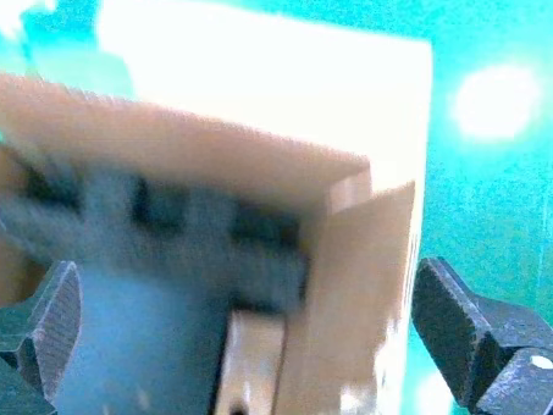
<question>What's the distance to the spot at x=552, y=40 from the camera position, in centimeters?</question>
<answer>48.6</answer>
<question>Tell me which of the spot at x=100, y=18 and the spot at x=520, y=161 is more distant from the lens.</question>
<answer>spot at x=520, y=161</answer>
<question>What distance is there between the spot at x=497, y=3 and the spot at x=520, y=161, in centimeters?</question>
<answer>13.3</answer>
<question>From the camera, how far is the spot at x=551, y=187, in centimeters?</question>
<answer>48.4</answer>
